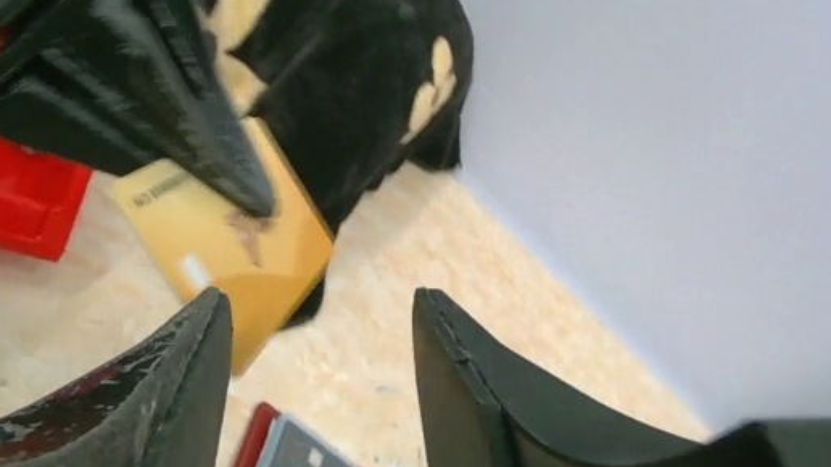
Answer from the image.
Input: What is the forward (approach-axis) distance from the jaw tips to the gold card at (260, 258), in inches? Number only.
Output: 1.5
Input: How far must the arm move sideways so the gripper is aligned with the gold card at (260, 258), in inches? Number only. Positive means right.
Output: -0.8
